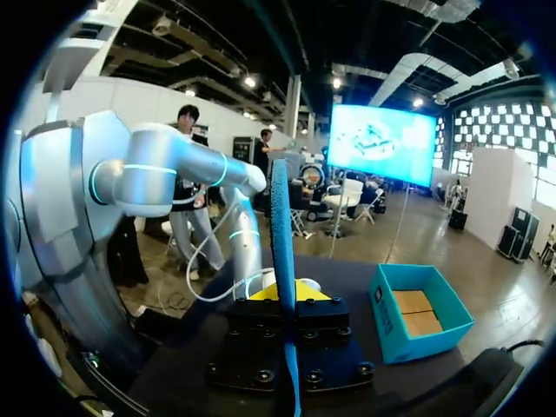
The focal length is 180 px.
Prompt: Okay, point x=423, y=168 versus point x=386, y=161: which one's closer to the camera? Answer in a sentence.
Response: Point x=423, y=168 is nearer.

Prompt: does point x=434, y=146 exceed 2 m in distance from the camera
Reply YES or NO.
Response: NO

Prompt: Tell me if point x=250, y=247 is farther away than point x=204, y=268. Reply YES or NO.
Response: NO

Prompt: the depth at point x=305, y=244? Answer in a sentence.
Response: I'd say 2.69 m.

